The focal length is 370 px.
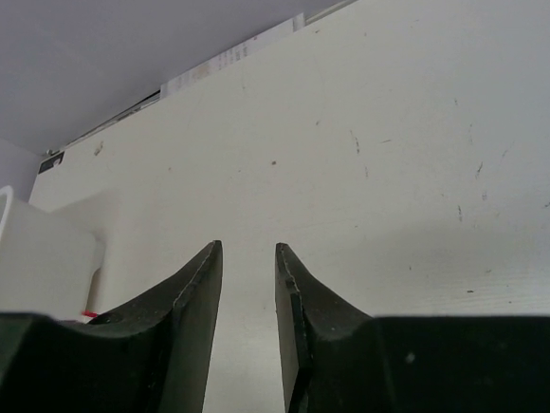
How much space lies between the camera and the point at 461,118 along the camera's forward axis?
1.188ft

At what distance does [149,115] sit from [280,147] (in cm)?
34.3

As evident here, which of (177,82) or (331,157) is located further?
(177,82)

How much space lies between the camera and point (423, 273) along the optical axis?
32.8 cm

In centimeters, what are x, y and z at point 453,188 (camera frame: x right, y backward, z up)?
(16.3, -34.1, 1.6)

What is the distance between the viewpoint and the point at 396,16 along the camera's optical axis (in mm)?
452

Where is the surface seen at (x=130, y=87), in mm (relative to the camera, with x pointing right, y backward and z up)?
(-292, -740, 240)

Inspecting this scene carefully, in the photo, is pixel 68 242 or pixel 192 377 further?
pixel 68 242

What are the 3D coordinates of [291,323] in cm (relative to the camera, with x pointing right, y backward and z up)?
(0.3, -7.1, -2.2)

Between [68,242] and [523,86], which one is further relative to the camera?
[68,242]

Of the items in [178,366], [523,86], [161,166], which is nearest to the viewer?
[178,366]

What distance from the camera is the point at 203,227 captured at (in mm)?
505

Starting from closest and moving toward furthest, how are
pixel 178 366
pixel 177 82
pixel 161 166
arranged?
pixel 178 366 < pixel 161 166 < pixel 177 82

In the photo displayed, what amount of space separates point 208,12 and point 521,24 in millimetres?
426

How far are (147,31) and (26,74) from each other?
0.282 metres

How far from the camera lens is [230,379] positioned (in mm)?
393

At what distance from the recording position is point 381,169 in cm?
38.9

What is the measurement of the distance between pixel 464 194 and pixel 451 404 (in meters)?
0.343

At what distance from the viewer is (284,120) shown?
0.494 metres

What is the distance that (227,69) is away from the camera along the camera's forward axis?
0.611m

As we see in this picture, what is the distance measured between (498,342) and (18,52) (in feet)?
2.733

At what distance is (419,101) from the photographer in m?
0.394

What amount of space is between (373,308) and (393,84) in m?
0.247
